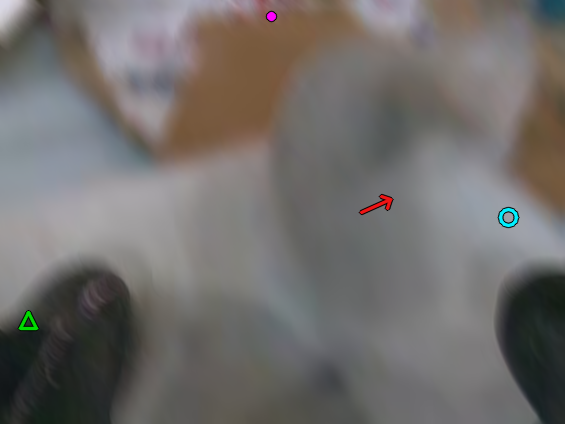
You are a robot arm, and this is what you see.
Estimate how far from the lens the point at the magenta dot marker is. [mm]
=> 202 millimetres
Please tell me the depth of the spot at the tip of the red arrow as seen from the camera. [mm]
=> 115 millimetres
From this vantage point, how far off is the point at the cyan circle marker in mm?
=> 120 millimetres
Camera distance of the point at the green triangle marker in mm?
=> 75 millimetres
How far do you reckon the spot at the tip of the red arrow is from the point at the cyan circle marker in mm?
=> 25 millimetres
